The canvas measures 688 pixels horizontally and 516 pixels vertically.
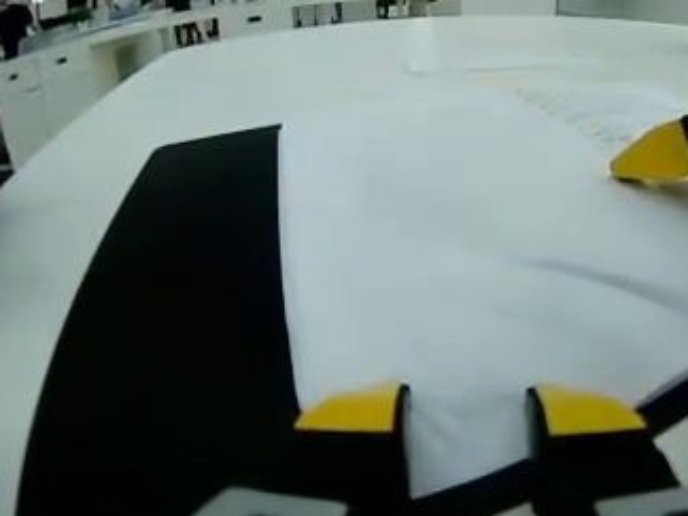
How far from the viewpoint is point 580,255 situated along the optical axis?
0.523 feet

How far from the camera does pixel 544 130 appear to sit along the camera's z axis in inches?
10.27

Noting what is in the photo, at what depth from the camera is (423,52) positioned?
1.851ft

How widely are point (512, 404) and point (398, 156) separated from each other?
18.1 cm

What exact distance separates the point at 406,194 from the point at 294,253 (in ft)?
0.221

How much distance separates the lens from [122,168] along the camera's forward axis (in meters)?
0.322

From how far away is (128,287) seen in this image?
195 mm

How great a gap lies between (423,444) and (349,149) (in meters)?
0.210

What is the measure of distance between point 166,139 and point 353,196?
0.222 metres

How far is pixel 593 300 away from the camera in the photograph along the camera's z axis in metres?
0.139

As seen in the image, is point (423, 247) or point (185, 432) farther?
point (423, 247)

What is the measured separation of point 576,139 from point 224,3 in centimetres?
329.1

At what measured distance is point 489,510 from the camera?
0.319 ft

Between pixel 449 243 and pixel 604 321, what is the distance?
7.4cm

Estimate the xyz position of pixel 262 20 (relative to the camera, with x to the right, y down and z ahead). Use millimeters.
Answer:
(-478, -1162, 2028)

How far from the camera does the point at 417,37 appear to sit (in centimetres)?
68.9

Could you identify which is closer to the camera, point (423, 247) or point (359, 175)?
point (423, 247)

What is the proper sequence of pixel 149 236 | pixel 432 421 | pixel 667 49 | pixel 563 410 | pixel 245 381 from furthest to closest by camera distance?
pixel 667 49
pixel 149 236
pixel 245 381
pixel 432 421
pixel 563 410

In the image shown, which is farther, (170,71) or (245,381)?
(170,71)

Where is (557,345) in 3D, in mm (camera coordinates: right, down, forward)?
(66, 30, 130)

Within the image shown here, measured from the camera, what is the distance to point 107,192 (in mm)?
289

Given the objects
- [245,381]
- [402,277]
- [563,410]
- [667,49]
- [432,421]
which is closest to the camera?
[563,410]

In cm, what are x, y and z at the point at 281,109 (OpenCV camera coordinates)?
(-6.2, -13.2, 39.3)
